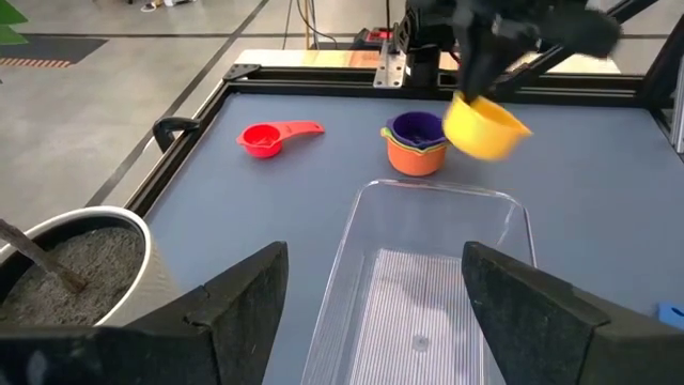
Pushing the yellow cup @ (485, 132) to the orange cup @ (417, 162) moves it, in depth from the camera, farther
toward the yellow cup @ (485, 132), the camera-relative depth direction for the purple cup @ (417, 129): closer
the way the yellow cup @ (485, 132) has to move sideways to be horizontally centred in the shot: left.
